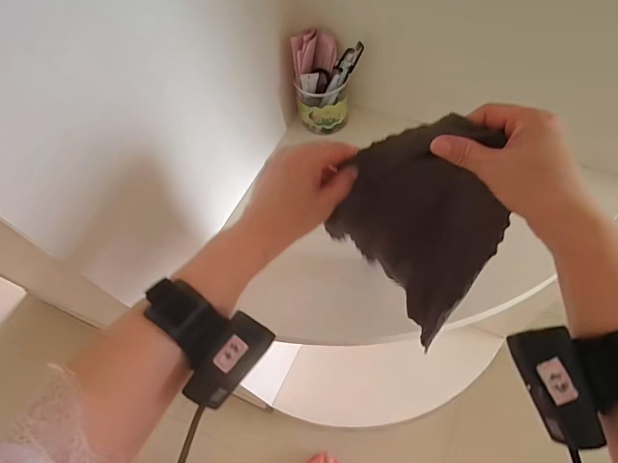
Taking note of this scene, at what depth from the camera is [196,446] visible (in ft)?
4.561

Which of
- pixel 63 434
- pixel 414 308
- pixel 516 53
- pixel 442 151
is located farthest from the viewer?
pixel 516 53

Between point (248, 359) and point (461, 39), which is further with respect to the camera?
point (461, 39)

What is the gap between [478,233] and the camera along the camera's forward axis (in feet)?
1.097

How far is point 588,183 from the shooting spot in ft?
1.948

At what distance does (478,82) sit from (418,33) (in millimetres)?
131

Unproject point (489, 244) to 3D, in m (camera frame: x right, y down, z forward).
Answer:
(0.148, 0.011, 0.330)

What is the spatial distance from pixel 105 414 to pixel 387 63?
2.141ft

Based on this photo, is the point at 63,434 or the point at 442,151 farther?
the point at 442,151

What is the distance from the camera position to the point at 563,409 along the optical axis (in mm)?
238

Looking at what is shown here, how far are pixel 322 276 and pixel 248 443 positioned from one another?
1.041 meters

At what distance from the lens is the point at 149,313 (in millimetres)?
296

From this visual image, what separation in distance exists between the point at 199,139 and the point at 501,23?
497 millimetres

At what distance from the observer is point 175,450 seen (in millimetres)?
1245

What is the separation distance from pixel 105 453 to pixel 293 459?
132.8cm

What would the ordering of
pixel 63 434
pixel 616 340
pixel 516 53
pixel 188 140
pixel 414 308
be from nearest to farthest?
pixel 616 340
pixel 63 434
pixel 414 308
pixel 188 140
pixel 516 53

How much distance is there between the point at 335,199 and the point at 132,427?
0.229m

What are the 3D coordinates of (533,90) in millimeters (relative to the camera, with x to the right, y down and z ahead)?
(355, -223, 632)

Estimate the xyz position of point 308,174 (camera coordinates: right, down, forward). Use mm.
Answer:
(0, -48, 341)

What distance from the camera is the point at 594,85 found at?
57.6 cm

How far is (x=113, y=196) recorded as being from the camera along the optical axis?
47.0 cm

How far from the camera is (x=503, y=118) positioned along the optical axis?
30.4 cm

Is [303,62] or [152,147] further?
[303,62]
